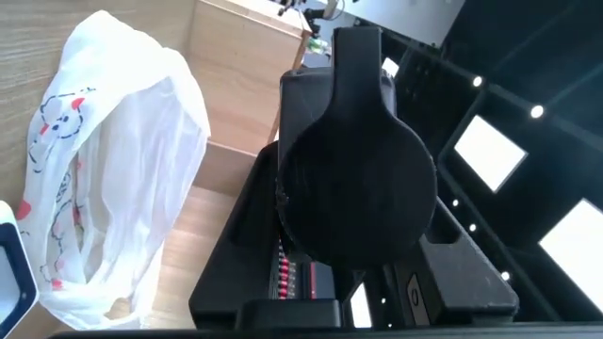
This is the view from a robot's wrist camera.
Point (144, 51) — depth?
12.4 in
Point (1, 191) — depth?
11.0 in
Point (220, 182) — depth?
33.4 in
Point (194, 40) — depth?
27.6 in
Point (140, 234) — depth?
18.8 in
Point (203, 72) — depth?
28.9 in
